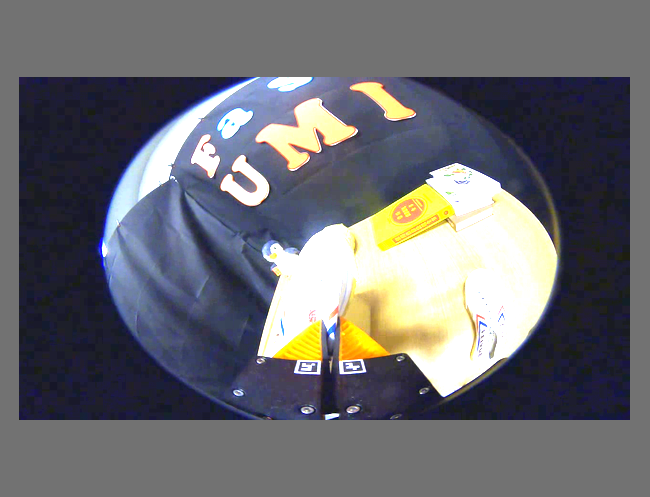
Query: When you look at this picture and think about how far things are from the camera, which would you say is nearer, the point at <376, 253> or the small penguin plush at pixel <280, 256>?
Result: the point at <376, 253>
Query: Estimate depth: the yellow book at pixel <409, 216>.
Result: approx. 42.2 cm
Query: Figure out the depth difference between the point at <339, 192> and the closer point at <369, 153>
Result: approx. 17.3 cm
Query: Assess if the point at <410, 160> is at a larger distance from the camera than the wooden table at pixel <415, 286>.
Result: yes
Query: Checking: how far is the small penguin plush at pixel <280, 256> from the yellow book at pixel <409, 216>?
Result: approx. 53.8 cm
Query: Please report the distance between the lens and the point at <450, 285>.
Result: approx. 26.8 cm
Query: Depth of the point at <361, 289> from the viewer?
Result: approx. 43.8 cm
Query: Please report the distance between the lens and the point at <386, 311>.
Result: approx. 33.9 cm
